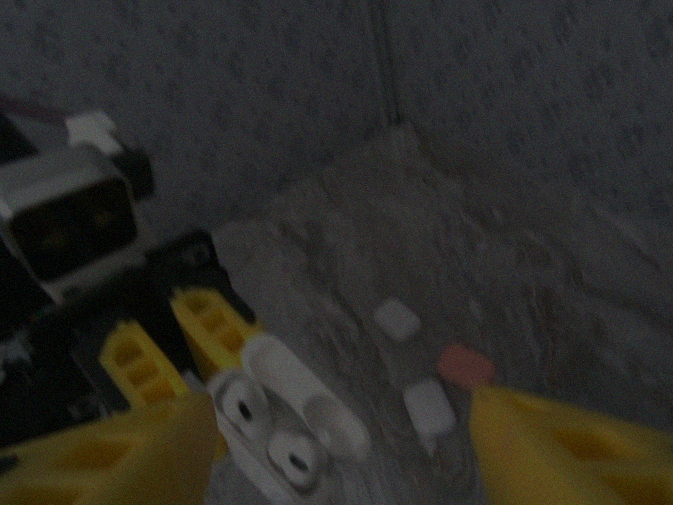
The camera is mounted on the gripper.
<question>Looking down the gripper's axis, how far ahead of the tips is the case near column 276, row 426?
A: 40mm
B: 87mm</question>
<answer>A: 40mm</answer>
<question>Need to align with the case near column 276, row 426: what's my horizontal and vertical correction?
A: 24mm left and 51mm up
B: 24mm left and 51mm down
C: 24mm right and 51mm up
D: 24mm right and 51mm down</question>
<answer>B: 24mm left and 51mm down</answer>
